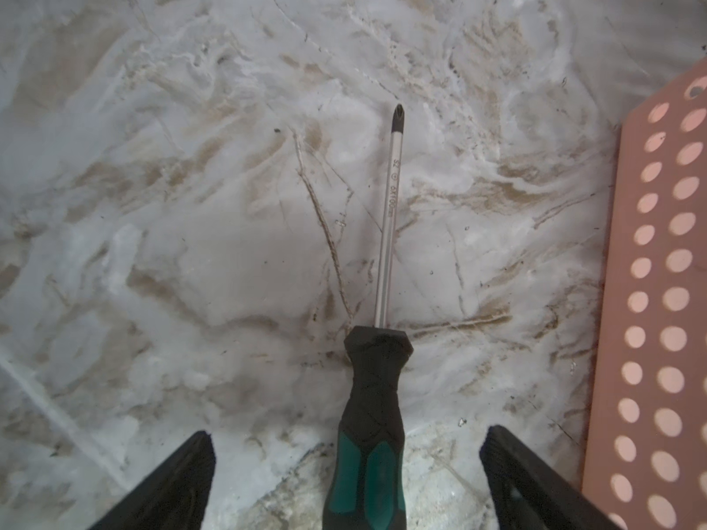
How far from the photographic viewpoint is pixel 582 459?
140mm

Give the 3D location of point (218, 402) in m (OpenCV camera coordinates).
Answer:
(-0.058, 0.056, 0.127)

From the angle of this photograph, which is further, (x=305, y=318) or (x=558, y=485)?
(x=305, y=318)

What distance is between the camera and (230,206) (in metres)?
0.135

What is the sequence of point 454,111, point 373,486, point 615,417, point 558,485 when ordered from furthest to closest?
point 454,111 → point 615,417 → point 373,486 → point 558,485

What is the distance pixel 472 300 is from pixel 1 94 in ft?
0.745

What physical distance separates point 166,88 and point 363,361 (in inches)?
5.71

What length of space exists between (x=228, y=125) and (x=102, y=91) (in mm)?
56

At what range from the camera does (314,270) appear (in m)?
0.138

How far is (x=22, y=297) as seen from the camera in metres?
0.119

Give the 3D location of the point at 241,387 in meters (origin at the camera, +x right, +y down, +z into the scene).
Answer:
(-0.049, 0.050, 0.128)

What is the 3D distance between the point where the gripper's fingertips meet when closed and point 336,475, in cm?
2.5

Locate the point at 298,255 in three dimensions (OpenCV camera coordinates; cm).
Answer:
(-2.6, -0.4, 13.8)

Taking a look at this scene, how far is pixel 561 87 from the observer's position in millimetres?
166

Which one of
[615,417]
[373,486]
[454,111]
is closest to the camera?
[373,486]

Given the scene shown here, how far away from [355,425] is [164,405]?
0.266 feet

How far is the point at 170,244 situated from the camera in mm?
129

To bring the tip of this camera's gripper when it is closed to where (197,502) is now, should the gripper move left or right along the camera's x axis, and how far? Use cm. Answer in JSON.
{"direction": "left", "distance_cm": 4.1}

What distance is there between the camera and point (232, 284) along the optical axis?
0.132 m

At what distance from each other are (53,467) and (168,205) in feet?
0.350

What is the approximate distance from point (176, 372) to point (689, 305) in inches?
7.91

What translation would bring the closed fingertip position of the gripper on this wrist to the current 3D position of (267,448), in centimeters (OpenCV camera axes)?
(-3.5, 2.1, 3.4)

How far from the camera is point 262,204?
13.8cm

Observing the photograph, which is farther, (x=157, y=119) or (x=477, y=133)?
(x=477, y=133)

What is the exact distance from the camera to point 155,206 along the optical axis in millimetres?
130

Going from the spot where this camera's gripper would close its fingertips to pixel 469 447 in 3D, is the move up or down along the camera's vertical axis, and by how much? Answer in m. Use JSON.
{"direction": "down", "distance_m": 0.025}
